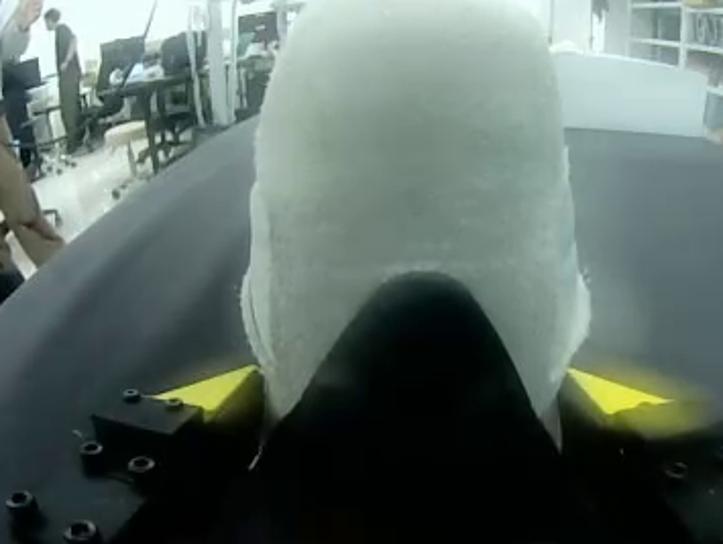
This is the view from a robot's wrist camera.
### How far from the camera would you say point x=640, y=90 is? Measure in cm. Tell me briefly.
The camera depth at point x=640, y=90 is 44.3cm.

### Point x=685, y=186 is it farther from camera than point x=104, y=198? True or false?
false

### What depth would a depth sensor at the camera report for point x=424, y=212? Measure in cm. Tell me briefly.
Point x=424, y=212 has a depth from the camera of 6.9cm.

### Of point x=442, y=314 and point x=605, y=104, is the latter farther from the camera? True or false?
true

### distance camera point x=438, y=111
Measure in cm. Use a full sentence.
From where the picture was taken, point x=438, y=111 is about 6.5cm away.

